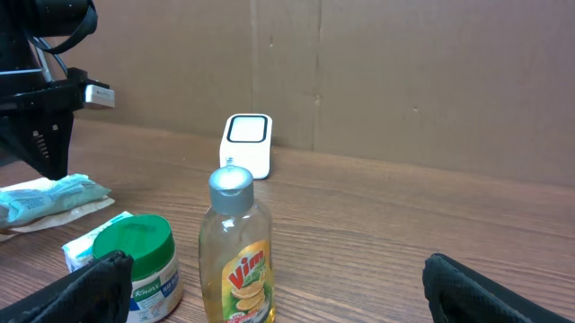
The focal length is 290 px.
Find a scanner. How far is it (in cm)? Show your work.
Position in the image: (247, 144)
Opposite edges: (220, 144), (270, 146)
Size in pixels = √((270 - 220)² + (146 - 144)²) = 50 px
Actual size ≈ 9.0 cm
Depth = focal length × actual size / size in pixels = 290 × 9.0 / 50 = 52.2 cm
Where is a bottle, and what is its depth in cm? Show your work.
Position in the image: (238, 251)
Opposite edges: (198, 242), (271, 240)
Size in pixels = √((271 - 198)² + (242 - 240)²) = 73 px
Actual size ≈ 5.5 cm
Depth = focal length × actual size / size in pixels = 290 × 5.5 / 73 = 21.8 cm
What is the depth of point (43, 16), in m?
0.299
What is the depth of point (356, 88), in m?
0.572
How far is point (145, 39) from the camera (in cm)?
70.1
